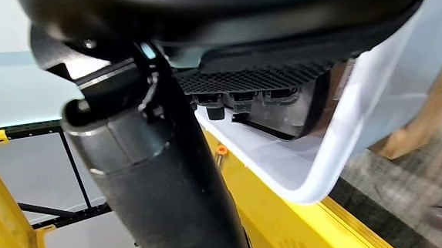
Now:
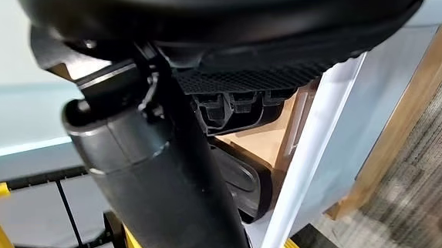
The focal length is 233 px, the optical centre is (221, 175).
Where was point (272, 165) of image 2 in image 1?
hidden
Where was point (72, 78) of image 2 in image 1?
on the gripper
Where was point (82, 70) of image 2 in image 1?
on the gripper
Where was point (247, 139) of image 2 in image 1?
hidden
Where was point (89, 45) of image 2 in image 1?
on the gripper
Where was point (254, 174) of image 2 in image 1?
hidden
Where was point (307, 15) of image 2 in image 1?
on the gripper
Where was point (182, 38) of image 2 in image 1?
on the gripper
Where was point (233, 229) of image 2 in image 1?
on the gripper
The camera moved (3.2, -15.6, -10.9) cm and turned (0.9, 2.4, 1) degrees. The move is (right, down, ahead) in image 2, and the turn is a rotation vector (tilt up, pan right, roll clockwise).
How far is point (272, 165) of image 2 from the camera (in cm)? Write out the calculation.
Match in image 1: hidden, so can't triangulate
Estimated depth ≈ 47.4 cm
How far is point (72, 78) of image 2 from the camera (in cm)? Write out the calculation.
Match in image 1: it moves with the camera, so can't triangulate
Estimated depth ≈ 5.8 cm
